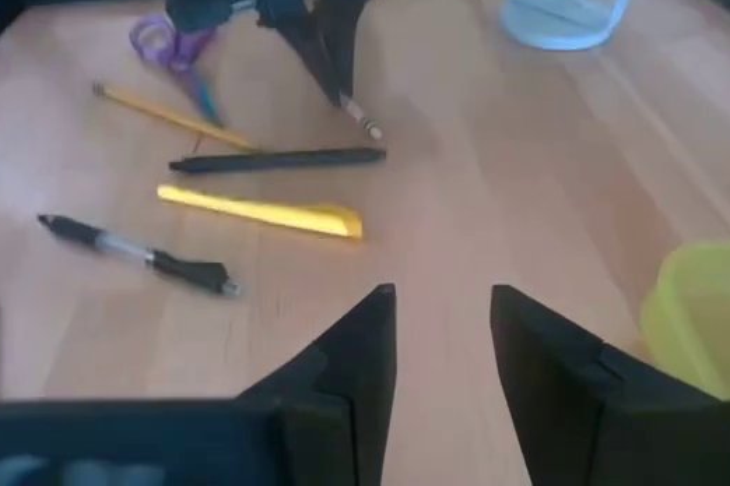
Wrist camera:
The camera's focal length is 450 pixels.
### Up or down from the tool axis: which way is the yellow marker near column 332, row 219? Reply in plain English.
In gripper coordinates, the vertical direction toward the yellow marker near column 332, row 219 is down.

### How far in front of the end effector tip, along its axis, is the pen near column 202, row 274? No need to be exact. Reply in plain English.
The forward distance from the fingertips along the approach axis to the pen near column 202, row 274 is 12 cm.

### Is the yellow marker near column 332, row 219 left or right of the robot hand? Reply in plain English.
With the gripper as reference, the yellow marker near column 332, row 219 sits to the left.

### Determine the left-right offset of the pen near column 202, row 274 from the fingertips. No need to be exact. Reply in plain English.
To line the gripper up with the pen near column 202, row 274, it needs to move 12 cm to the left.

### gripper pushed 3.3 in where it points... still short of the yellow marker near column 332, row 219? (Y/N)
Y.

